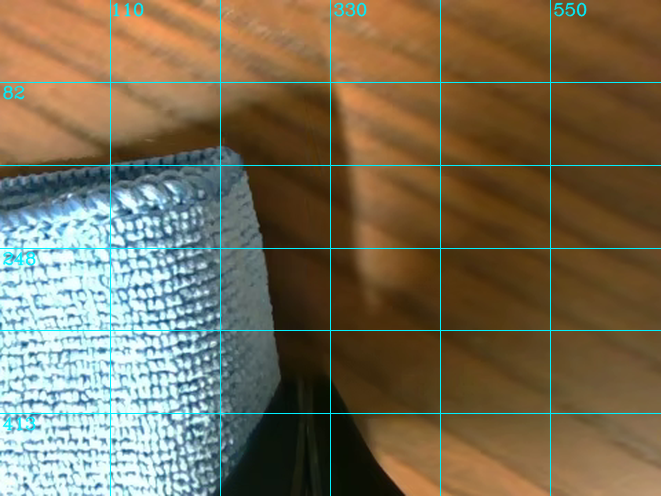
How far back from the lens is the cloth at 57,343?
8.0cm.
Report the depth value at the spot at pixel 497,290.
8.4cm.
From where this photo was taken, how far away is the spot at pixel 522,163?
7.6cm.
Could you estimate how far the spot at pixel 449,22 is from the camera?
7.0cm.
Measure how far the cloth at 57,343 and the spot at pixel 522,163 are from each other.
8.9cm.
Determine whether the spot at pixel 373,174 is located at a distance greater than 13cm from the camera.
No.
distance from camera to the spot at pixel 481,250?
8.2cm.
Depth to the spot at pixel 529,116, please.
7.3cm.
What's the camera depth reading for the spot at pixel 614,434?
9.1cm.
